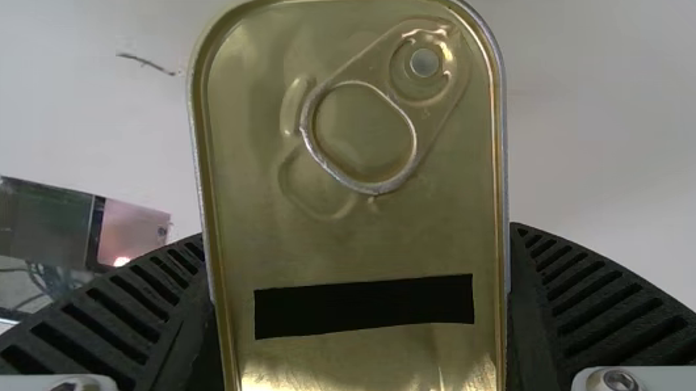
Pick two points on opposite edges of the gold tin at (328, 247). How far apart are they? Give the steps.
Actual span ≈ 5.3 cm
Edges: (207, 255), (508, 236)
Span in pixels = sqrt((508 - 207)^2 + (255 - 236)^2) = 302 px
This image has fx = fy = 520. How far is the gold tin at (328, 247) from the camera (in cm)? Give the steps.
Depth = focal length * actual span / span in pixels = 520 * 5.3 / 302 = 9.1 cm
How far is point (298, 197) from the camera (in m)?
0.090
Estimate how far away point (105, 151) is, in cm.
20.4
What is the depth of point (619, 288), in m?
0.088
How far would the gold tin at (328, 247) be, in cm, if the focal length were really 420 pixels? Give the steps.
Depth = focal length * actual span / span in pixels = 420 * 5.3 / 302 = 7.4 cm
